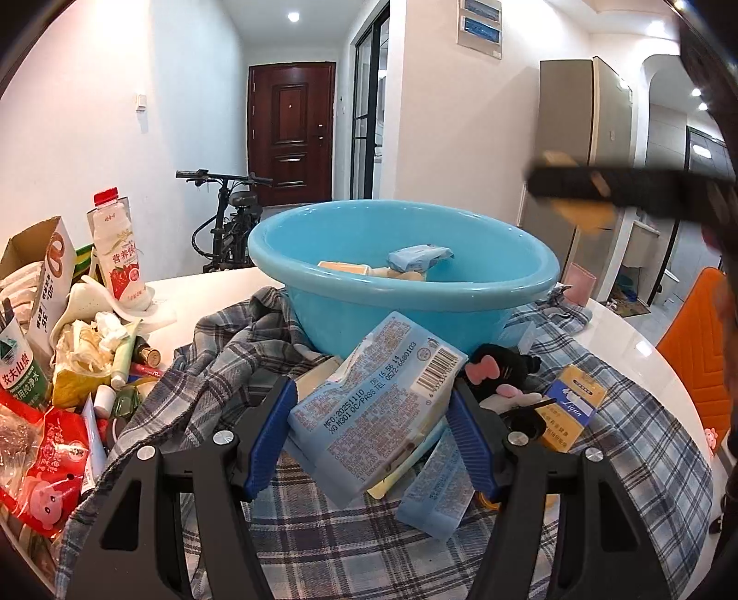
- distance from camera to point x=407, y=258?
A: 0.33 m
B: 0.71 m
- A: 0.33 m
- how far away is point x=172, y=109 from the camera in this shot
A: 0.51 m
B: 0.97 m
- B: 0.97 m
- What's the z-distance of point x=204, y=95 from the camera?
A: 3.45 m
B: 1.37 m
C: 5.48 m
D: 2.18 m
- B: 1.37 m
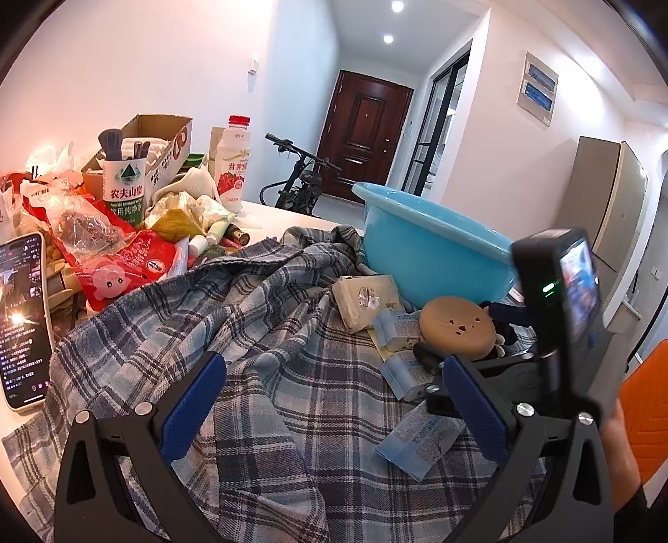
- distance from camera to point x=480, y=363?
A: 0.32 m
B: 0.15 m
- B: 0.15 m
- how far away is point x=428, y=402 from the camera in this shot
A: 0.06 m
B: 0.14 m
- B: 0.14 m
- What's the z-distance of point x=528, y=203 from the camera?
A: 0.89 m
B: 1.38 m
- B: 1.38 m
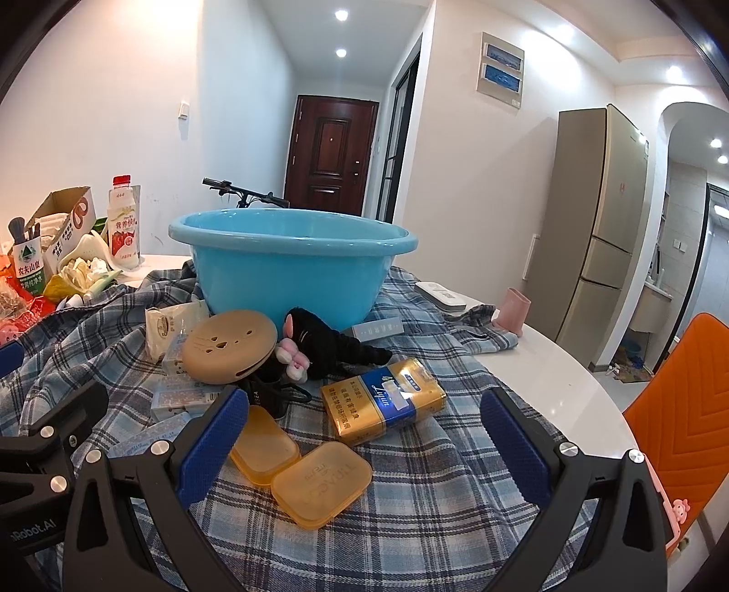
- distance from camera to point x=526, y=170?
A: 1.40 m
B: 0.68 m
C: 0.16 m
D: 0.33 m
- A: 1.40 m
- how far away is point x=150, y=170 from the camera in this shot
A: 0.43 m
B: 0.85 m
C: 1.20 m
D: 0.60 m
- B: 0.85 m
- What's the z-distance of point x=456, y=411 from the camera?
A: 0.15 m
B: 0.24 m
- B: 0.24 m
